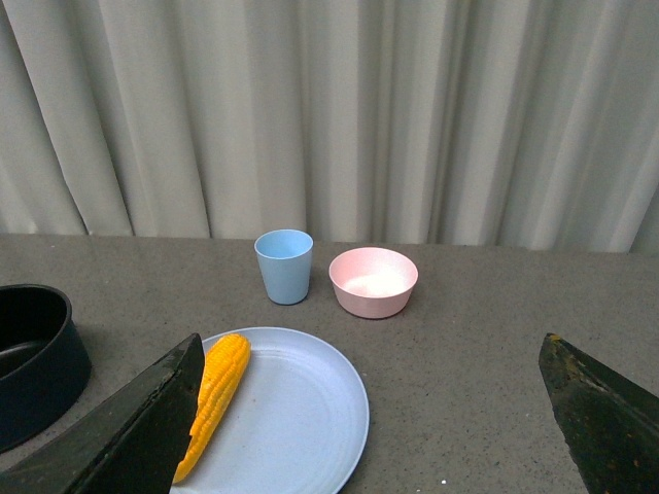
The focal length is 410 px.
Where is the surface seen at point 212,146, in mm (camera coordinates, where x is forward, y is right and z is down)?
(658, -189, -170)

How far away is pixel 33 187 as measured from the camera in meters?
0.701

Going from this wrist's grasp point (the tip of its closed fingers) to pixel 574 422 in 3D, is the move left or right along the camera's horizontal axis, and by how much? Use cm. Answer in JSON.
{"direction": "right", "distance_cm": 4.4}

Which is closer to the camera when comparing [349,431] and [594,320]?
[349,431]

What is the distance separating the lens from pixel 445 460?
14.49 inches

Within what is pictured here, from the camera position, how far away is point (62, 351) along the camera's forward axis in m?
0.403

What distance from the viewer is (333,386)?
42.9cm

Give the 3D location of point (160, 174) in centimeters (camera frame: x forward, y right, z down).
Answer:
(66.8, -27.8, -12.7)

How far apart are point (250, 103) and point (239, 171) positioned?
114 millimetres

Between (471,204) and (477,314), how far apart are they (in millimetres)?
219

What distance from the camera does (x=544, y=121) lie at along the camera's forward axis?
63.0cm

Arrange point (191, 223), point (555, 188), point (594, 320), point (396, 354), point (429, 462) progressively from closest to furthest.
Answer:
point (429, 462), point (396, 354), point (594, 320), point (555, 188), point (191, 223)

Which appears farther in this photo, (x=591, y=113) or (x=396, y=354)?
(x=591, y=113)

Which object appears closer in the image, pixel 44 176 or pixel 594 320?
pixel 594 320

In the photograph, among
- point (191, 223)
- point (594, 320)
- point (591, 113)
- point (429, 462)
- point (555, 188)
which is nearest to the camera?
point (429, 462)

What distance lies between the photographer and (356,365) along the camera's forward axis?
47.0 centimetres

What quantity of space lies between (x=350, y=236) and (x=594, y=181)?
16.15 inches

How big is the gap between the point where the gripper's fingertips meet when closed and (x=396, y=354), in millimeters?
401

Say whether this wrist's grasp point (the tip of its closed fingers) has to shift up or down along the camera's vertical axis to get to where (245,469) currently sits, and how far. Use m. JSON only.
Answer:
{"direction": "down", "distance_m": 0.170}

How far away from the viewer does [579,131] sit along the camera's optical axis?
0.603 meters

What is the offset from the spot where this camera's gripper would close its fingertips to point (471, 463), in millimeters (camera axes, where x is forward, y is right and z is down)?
(264, 119, 167)

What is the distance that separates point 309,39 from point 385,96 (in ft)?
0.457

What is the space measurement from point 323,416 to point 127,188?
541 millimetres

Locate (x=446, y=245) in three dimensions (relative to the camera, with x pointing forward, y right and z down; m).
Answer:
(0.713, 0.202, -0.011)

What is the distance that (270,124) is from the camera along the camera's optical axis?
61.9 centimetres

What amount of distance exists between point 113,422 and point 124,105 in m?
0.650

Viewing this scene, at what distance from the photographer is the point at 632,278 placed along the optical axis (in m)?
0.616
